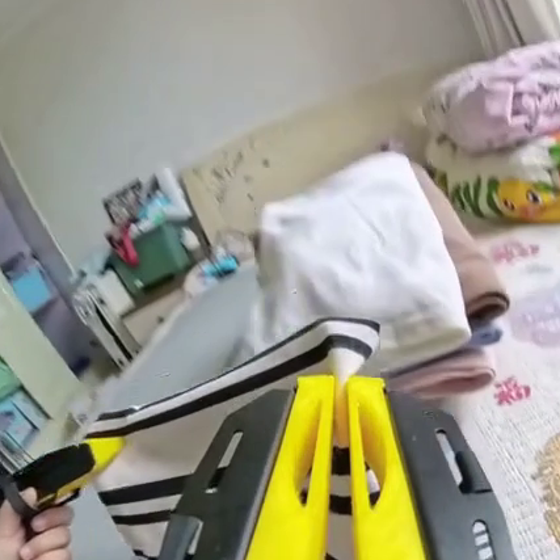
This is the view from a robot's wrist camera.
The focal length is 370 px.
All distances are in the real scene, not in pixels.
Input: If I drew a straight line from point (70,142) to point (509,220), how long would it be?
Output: 10.3 feet
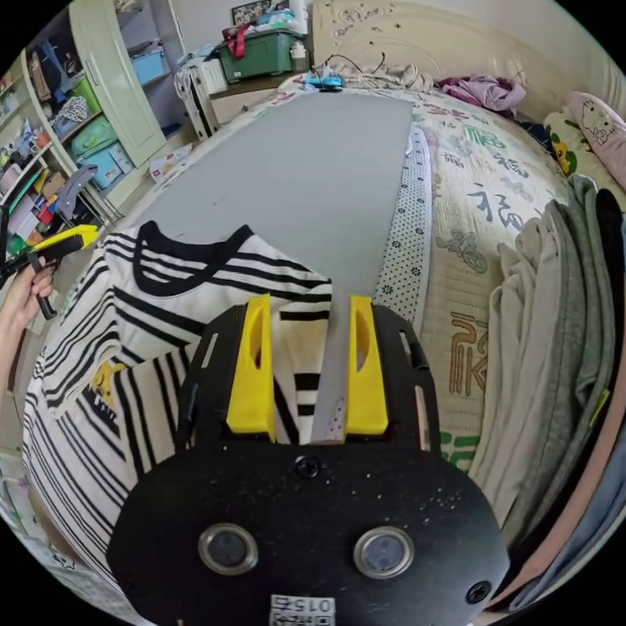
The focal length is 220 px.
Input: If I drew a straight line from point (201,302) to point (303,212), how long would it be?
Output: 0.6 feet
